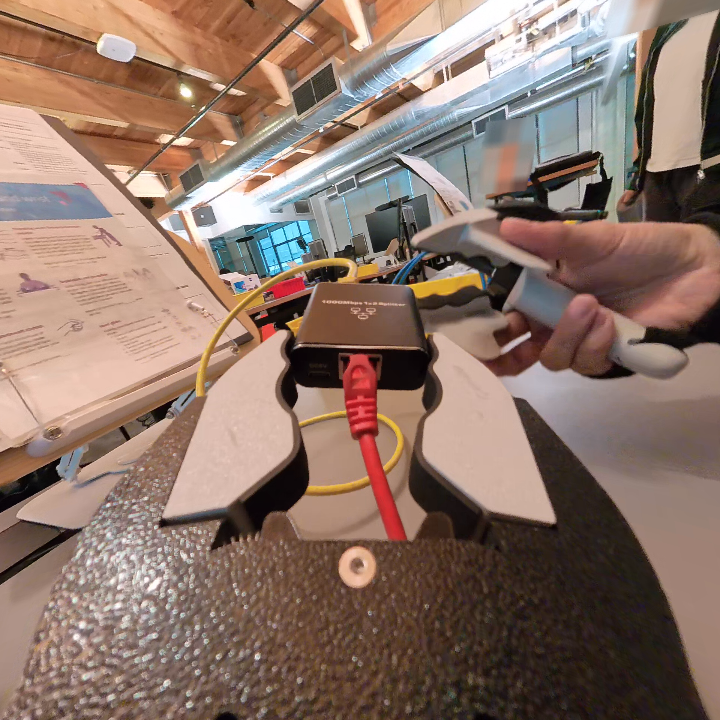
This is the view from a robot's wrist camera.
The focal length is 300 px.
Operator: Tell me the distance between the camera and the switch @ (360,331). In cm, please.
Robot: ~11.9 centimetres
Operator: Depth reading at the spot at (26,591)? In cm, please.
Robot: ~23.6 centimetres
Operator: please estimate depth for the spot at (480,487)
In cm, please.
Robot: ~6.5 centimetres
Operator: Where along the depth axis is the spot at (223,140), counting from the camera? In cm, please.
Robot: ~459.5 centimetres
